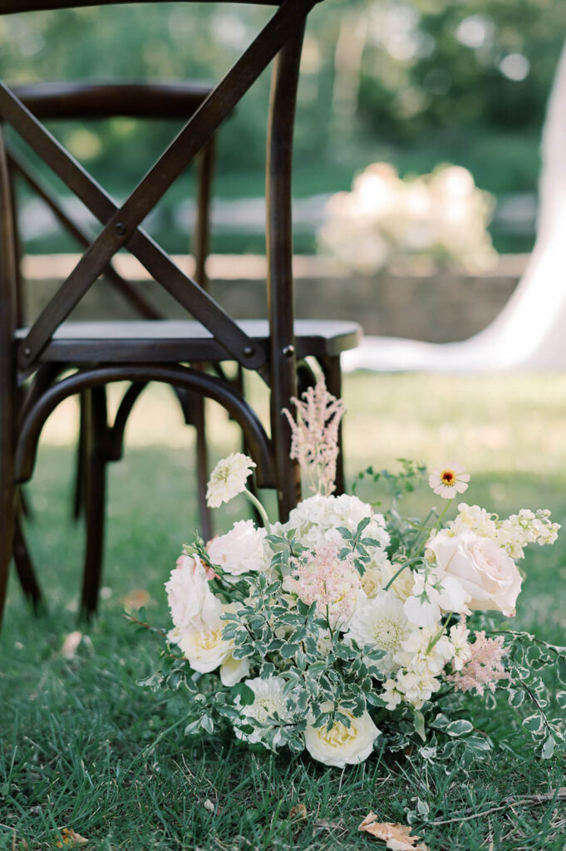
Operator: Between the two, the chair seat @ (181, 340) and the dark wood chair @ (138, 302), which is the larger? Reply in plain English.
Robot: In the comparison of the chair seat @ (181, 340) and the dark wood chair @ (138, 302), the larger is the dark wood chair.
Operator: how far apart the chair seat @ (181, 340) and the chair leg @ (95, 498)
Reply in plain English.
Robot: A string stretched from the chair seat @ (181, 340) to the chair leg @ (95, 498) would measure 0.40 metres.
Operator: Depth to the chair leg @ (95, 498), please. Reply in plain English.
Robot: The chair leg @ (95, 498) appears at a camera distance of 2.10 metres.
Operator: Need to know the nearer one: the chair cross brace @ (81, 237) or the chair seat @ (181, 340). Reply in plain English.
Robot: Between the chair cross brace @ (81, 237) and the chair seat @ (181, 340), the one more in the foreground is the chair seat.
